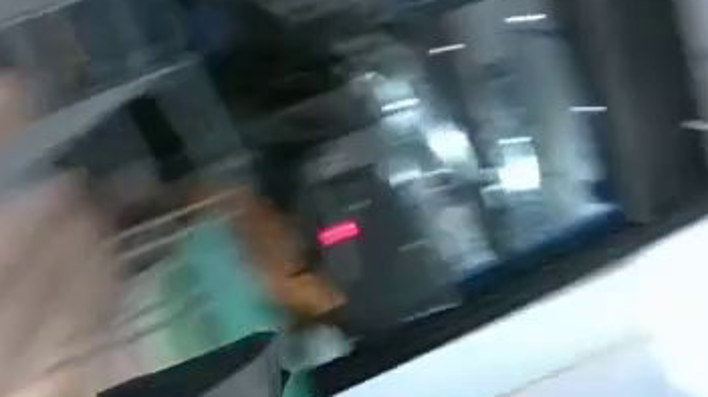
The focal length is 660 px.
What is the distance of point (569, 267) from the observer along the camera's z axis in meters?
0.750

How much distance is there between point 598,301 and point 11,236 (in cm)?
278.6

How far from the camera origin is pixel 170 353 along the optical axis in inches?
24.71

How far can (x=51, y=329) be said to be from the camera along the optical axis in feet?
1.783

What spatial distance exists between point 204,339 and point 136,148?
242mm

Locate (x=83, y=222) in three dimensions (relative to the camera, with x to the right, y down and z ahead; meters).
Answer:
(-0.271, 0.026, 0.710)

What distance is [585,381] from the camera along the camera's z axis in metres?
2.870

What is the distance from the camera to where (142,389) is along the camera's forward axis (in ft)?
0.267

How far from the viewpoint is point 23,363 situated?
485 mm

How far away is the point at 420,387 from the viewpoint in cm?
289.0

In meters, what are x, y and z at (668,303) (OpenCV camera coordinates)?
(1.503, 0.499, 2.920)

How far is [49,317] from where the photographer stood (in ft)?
1.813

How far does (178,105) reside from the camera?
73.5 cm

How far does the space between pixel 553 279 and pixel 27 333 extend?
53.5 cm

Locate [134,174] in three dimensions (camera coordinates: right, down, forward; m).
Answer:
(-0.235, -0.025, 0.756)
